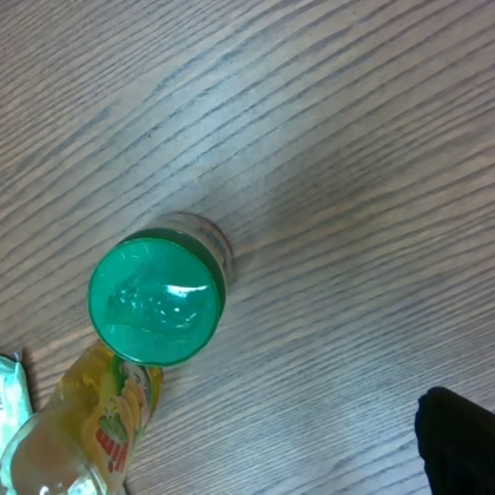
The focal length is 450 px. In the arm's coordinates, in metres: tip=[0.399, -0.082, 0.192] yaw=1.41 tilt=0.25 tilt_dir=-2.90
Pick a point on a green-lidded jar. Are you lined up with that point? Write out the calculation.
Green-lidded jar: at (155, 297)
Where the gripper would land: (236, 237)
Gap right in the picture: about -0.035 m
Gap up in the picture: about -0.014 m
Picture right, in the arm's axes = (cos(yaw), sin(yaw)) = (cos(1.41), sin(1.41)) = (0.160, 0.987)
Picture up, in the arm's axes = (-sin(yaw), cos(yaw)) = (-0.987, 0.160)
Move = gap right * picture right + gap up * picture up = -0.035 * (0.160, 0.987) + (-0.014) * (-0.987, 0.160) = (0.008, -0.037) m
New position = tip + move = (0.399, -0.082) + (0.008, -0.037) = (0.407, -0.119) m
Length of the move = sqrt(0.008^2 + (-0.037)^2) = 0.038 m
Lined up (within 0.02 m)? 0.038 >= 0.02, so no
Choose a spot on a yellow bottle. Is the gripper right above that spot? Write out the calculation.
Yellow bottle: at (91, 426)
Where the gripper would land: (236, 237)
Gap right in the picture: about -0.068 m
Gap up in the picture: about -0.082 m
Picture right, in the arm's axes = (cos(yaw), sin(yaw)) = (cos(1.41), sin(1.41)) = (0.160, 0.987)
Picture up, in the arm's axes = (-sin(yaw), cos(yaw)) = (-0.987, 0.160)
Move = gap right * picture right + gap up * picture up = -0.068 * (0.160, 0.987) + (-0.082) * (-0.987, 0.160) = (0.070, -0.080) m
New position = tip + move = (0.399, -0.082) + (0.070, -0.080) = (0.469, -0.162) m
Length of the move = sqrt(0.070^2 + (-0.080)^2) = 0.106 m
Lined up (within 0.02 m)? 0.106 >= 0.02, so no
